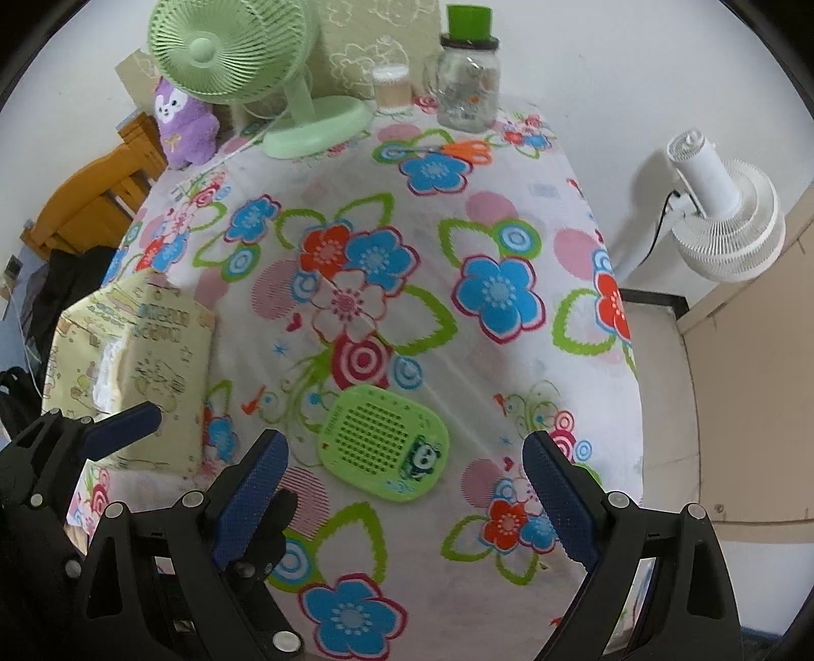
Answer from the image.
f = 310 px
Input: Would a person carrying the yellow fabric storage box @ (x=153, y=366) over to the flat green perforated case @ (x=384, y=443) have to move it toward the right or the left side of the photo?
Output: Right.
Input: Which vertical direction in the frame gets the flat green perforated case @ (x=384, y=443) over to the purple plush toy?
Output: Up.
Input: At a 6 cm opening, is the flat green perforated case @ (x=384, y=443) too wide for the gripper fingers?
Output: Yes.
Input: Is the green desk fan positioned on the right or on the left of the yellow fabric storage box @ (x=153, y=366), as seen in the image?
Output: Right.
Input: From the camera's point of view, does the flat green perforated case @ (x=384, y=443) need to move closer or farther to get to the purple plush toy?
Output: Farther.
